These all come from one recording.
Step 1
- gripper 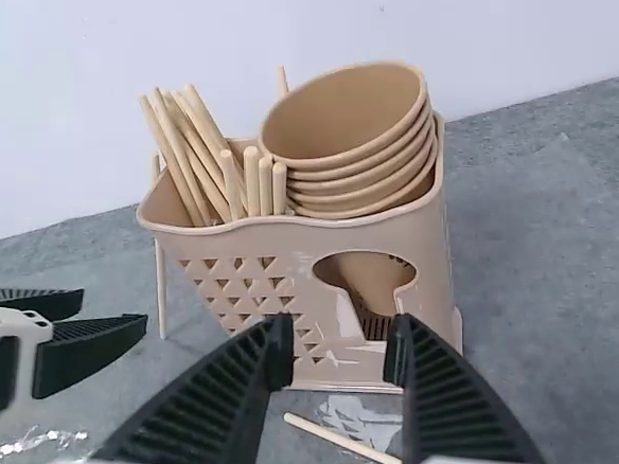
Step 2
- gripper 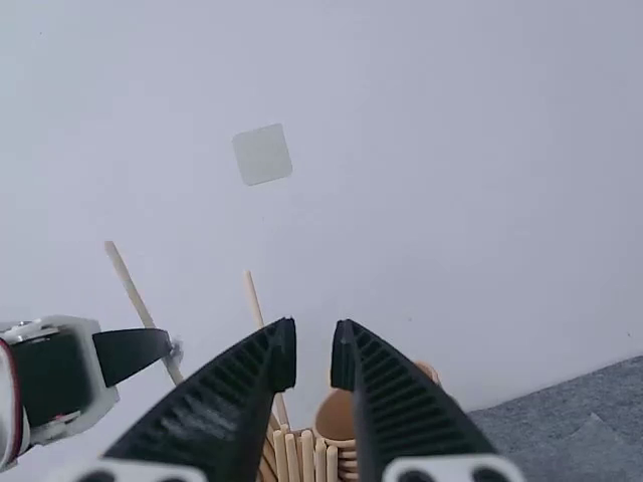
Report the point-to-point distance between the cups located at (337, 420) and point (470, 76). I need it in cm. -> 38.4
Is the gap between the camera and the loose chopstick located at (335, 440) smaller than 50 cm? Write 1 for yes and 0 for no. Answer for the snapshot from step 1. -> 1
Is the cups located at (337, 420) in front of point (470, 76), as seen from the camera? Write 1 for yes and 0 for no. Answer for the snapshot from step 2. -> 1
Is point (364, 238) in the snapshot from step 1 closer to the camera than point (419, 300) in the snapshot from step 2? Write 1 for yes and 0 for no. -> 1
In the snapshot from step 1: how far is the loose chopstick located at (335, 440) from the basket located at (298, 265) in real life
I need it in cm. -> 13.2
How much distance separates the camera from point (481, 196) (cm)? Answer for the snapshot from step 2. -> 50.4
